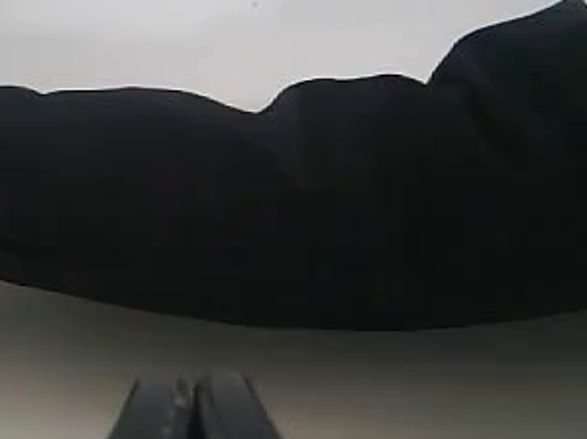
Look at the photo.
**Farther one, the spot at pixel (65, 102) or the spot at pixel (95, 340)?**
Of the pair the spot at pixel (65, 102) and the spot at pixel (95, 340), the one farther out is the spot at pixel (95, 340).

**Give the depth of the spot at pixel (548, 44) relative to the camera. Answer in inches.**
The picture puts the spot at pixel (548, 44) at a depth of 15.1 in.

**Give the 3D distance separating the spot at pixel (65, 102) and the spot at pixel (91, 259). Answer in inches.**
Going straight from the spot at pixel (65, 102) to the spot at pixel (91, 259) covers 2.7 in.

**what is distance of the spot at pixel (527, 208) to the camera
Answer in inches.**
In camera coordinates, the spot at pixel (527, 208) has a depth of 15.0 in.

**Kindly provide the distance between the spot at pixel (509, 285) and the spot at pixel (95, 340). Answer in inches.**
The direct distance between the spot at pixel (509, 285) and the spot at pixel (95, 340) works out to 7.7 in.

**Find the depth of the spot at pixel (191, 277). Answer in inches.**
The depth of the spot at pixel (191, 277) is 15.6 in.

